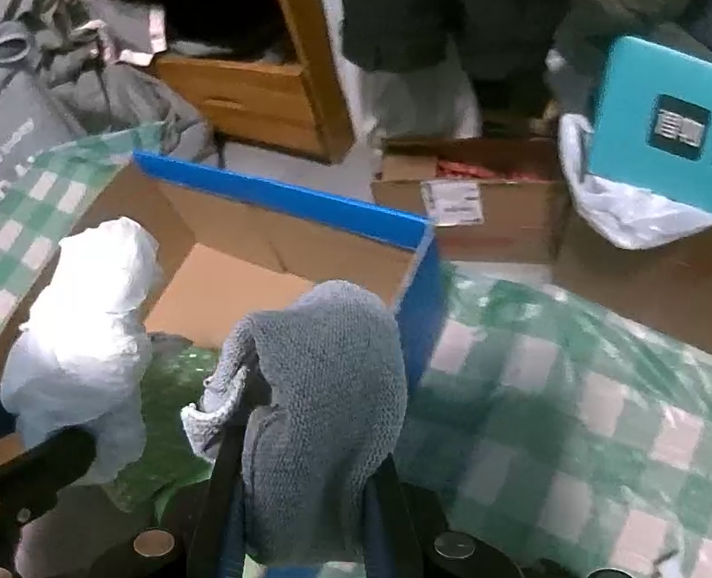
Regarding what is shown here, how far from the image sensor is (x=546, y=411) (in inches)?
11.67

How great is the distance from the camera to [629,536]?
26.2cm

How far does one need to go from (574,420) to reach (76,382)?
271mm

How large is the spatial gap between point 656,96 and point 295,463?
0.434 m

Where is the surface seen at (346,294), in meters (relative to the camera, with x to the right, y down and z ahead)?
(-0.002, 0.001, 0.115)

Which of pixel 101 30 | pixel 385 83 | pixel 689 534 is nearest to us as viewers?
pixel 689 534

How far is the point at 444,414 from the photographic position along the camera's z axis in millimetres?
314

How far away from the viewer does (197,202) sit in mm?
360

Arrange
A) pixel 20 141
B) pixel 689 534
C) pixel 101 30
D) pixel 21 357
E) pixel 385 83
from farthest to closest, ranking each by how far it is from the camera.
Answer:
pixel 101 30 > pixel 385 83 > pixel 20 141 > pixel 689 534 > pixel 21 357

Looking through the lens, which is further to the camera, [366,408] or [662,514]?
[662,514]

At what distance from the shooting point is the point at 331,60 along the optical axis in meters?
0.793

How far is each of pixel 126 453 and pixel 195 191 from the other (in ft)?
0.719

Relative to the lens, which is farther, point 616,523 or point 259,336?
point 616,523

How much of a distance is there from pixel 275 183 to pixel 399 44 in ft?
1.000

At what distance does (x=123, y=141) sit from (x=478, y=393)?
1.710 feet

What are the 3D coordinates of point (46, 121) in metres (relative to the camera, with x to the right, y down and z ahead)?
(-0.392, -0.221, 0.576)

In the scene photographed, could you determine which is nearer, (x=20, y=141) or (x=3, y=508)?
(x=3, y=508)

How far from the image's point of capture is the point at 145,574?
0.065 m

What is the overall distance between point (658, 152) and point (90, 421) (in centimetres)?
46.7

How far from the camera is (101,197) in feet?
1.083

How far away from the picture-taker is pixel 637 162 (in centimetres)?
42.2

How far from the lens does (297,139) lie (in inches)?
36.07

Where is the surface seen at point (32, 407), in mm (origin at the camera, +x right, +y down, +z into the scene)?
(-100, 37, 141)
